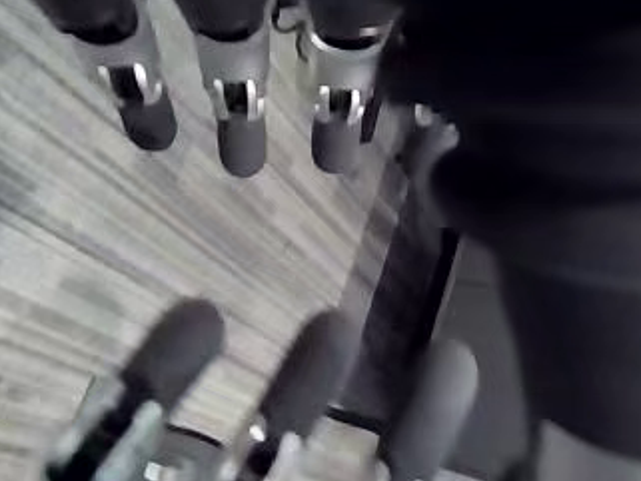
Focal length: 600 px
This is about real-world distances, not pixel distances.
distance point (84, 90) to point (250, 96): 70.5 cm
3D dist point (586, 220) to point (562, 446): 2.7 cm
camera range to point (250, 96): 15.0 cm
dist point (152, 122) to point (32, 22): 67.2 cm
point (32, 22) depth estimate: 70.9 cm
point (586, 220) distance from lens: 6.0 cm
